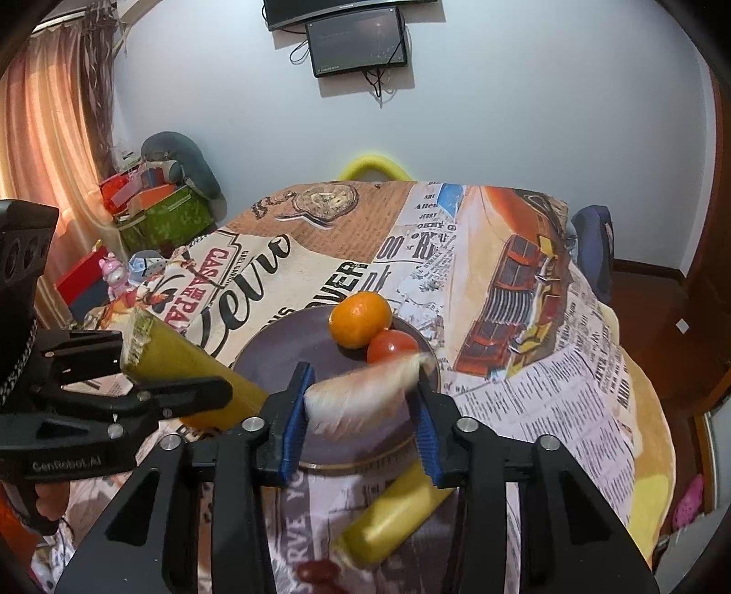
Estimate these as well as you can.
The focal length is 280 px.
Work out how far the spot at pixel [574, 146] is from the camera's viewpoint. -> Depth: 836 mm.
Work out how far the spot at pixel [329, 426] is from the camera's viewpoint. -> Depth: 100 mm.
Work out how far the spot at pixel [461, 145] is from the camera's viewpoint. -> Depth: 1026 mm.
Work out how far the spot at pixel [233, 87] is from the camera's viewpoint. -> Depth: 1010 mm.
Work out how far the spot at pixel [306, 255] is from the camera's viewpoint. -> Depth: 441 mm.
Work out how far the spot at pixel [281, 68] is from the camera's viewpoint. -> Depth: 931 mm.
